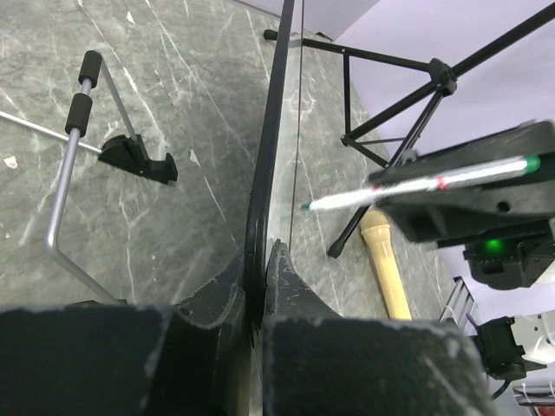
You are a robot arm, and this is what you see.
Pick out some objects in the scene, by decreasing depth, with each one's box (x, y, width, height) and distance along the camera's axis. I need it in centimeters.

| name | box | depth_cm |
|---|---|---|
| black tripod | [303, 3, 252, 255] | 49.9 |
| silver metal guitar stand | [11, 50, 166, 253] | 31.4 |

